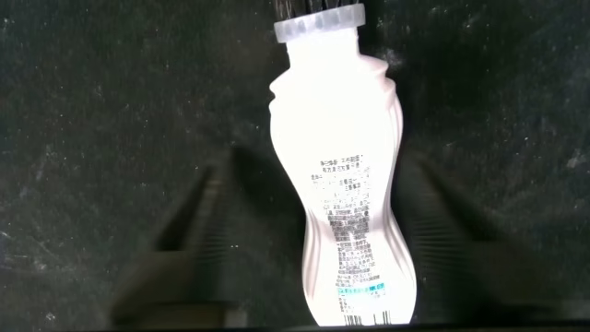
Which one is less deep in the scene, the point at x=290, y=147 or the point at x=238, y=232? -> The point at x=290, y=147
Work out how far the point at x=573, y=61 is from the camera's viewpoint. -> 10.7 cm
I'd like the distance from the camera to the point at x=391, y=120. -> 8.4 cm
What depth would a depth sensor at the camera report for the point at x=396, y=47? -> 10.7 cm
